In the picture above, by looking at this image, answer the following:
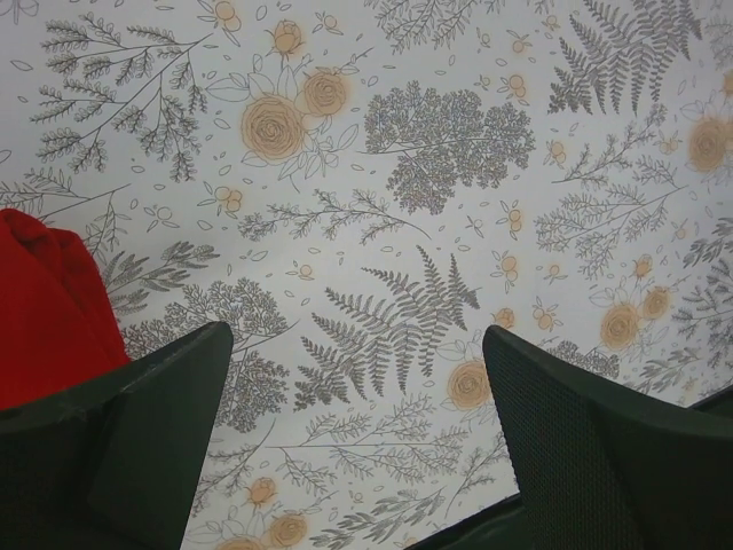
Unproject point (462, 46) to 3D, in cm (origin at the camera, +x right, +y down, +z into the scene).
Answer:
(7.2, -16.0, 30.6)

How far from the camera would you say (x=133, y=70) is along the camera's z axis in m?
0.255

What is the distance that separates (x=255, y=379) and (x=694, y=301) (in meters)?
0.391

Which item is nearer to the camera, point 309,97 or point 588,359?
point 309,97

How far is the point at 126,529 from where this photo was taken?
0.280 ft

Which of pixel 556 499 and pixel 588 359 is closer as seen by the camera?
pixel 556 499

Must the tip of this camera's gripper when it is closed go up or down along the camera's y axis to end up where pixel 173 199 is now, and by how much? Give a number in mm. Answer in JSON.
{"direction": "up", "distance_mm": 66}

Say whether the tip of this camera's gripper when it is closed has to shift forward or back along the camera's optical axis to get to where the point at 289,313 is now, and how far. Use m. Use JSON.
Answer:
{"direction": "forward", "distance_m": 0.154}

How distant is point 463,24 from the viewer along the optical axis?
303mm

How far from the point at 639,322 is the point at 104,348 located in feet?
1.360

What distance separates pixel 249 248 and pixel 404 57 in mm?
162

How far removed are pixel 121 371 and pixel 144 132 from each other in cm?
20.8

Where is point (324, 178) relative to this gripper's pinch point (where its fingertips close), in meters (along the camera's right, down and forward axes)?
(-0.020, -0.084, 0.146)

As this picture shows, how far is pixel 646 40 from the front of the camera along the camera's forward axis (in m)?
0.345

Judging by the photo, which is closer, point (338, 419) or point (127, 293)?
point (127, 293)

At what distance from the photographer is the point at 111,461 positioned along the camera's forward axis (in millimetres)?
80

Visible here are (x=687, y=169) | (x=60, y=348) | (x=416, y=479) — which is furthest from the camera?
(x=687, y=169)

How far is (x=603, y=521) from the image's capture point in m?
0.077

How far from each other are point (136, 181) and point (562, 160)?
300 mm

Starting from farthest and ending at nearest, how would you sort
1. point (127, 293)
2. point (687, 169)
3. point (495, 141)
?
point (687, 169), point (495, 141), point (127, 293)

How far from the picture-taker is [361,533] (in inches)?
13.62

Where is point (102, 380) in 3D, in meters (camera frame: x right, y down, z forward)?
(-0.054, 0.021, 0.094)

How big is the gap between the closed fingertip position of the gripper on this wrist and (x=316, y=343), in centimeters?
16.7

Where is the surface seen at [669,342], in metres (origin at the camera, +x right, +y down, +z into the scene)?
(0.283, 0.057, 0.402)

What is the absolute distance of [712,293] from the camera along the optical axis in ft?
1.337

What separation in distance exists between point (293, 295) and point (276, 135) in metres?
0.103

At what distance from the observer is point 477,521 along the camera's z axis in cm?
37.5
